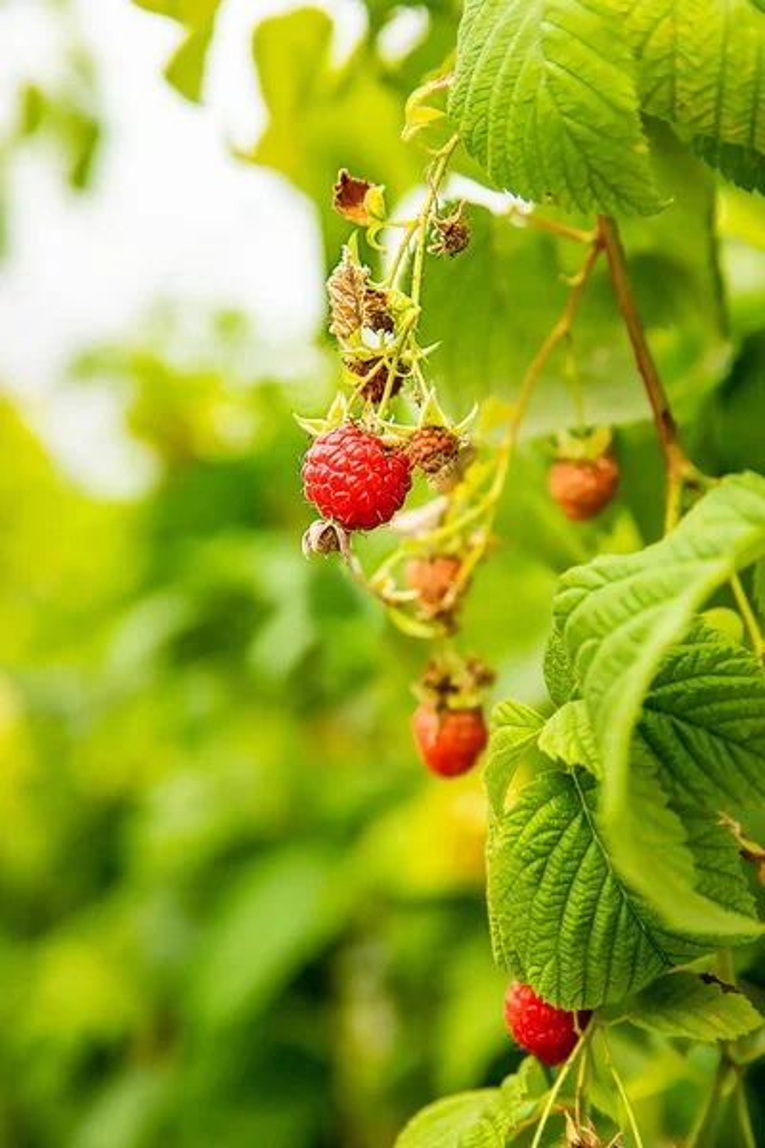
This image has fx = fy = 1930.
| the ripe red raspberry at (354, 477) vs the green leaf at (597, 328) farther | The green leaf. |
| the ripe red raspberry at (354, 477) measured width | 1.7 cm. |
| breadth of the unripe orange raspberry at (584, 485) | 1.4 cm. |
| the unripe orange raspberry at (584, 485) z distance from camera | 39.7 cm. |
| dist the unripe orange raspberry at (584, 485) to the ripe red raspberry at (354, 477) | 10.2 cm. |
